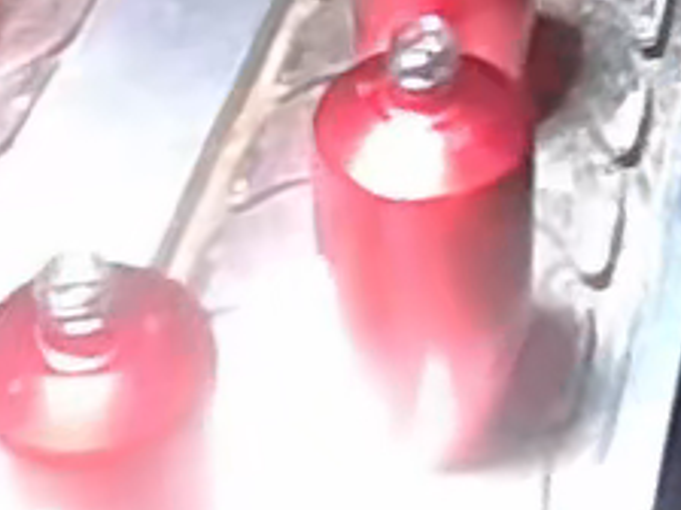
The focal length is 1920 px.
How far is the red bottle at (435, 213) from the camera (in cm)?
73.9
